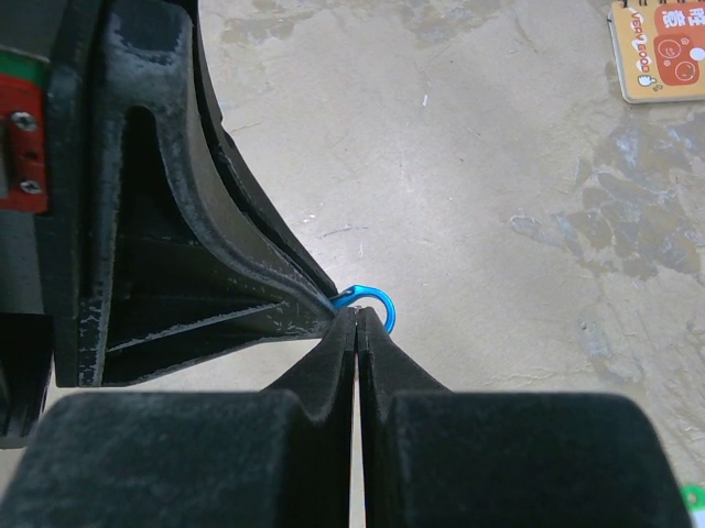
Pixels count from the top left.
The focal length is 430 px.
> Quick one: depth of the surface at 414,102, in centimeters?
30.8 cm
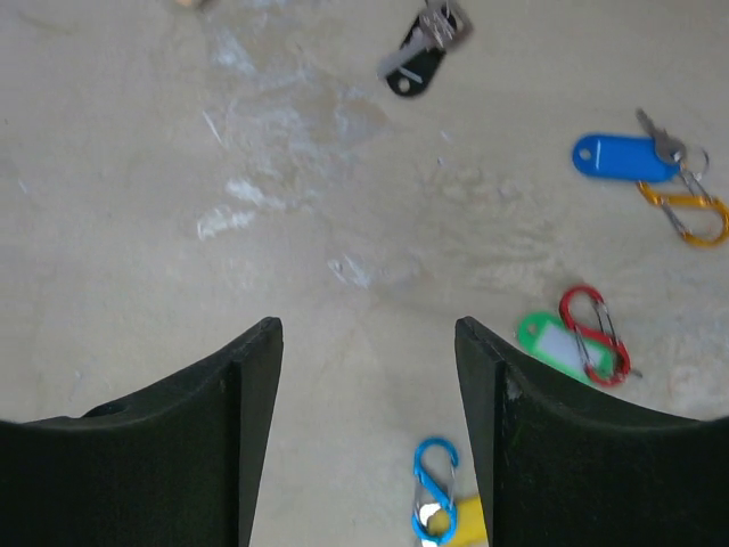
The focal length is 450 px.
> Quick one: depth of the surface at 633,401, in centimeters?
22.1 cm
